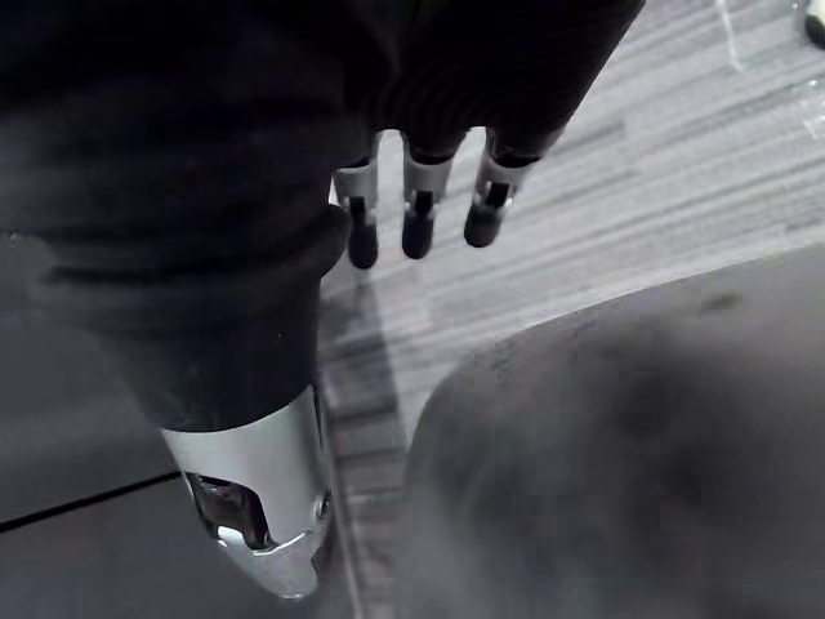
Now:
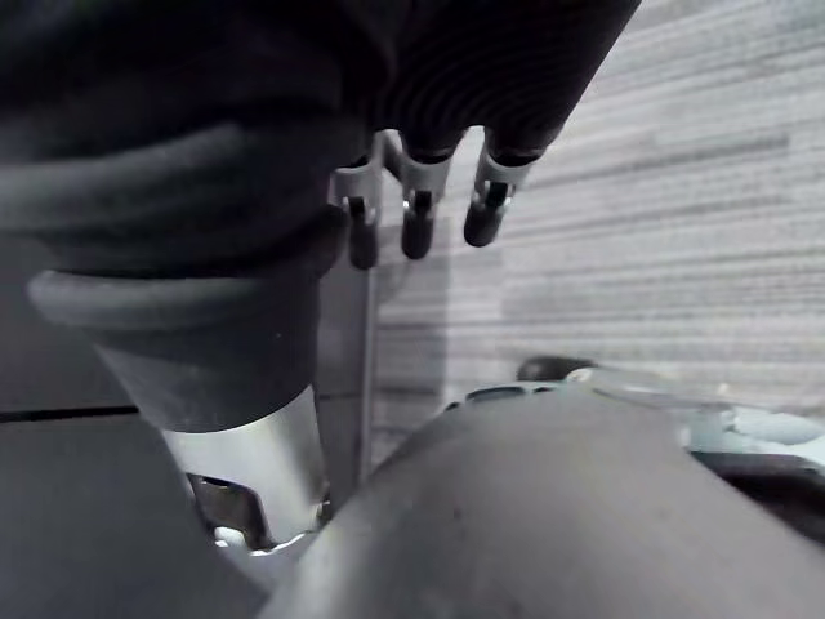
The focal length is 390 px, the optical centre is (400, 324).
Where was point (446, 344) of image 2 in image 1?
[391, 361]
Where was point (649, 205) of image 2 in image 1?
[528, 201]
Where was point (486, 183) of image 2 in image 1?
on the gripper
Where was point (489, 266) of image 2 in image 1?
[409, 284]
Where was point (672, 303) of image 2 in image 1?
[568, 280]
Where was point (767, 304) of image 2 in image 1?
[642, 263]
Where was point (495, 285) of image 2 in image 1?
[419, 298]
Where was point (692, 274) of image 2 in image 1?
[577, 251]
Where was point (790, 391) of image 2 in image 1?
hidden
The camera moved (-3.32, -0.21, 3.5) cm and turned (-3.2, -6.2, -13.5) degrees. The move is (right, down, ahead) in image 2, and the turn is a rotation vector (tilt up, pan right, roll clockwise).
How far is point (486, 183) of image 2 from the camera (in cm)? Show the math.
Match in image 1: it moves with the camera, so can't triangulate
Depth by eye ≈ 15.6 cm
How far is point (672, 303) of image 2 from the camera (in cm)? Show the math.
Match in image 1: (568, 280)
Lens distortion: small
Corrected for the turn = (568, 280) rotated by (3.2, 6.2, 13.5) degrees = (630, 303)
Parallax in x = 630 − 672 = -42 px
Pixels from centre = 630 − 400 = 230 px
Depth = (focal length × move right − pixels from centre × move ahead) / parallax = (390 × (-3.32) − 230 × 3.5) / (-42) = (-1294.8 − 805) / (-42) = -2099.8 / (-42) = 50.0 cm
